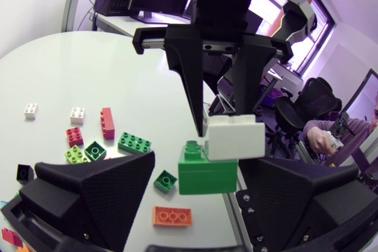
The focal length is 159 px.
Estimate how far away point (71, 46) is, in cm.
46.6
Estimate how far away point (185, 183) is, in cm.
7.9
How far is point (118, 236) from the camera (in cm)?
5.7
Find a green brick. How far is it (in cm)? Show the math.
Pixel: (204, 168)
Opposite edges: (178, 168), (237, 168)
Apparent size = 237 − 178 = 59 px
Physical size ≈ 3.1 cm
Depth = focal length × physical size ÷ apparent size = 159 × 3.1 ÷ 59 = 8.4 cm
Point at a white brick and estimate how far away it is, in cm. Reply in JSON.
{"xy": [234, 137], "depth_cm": 8.3}
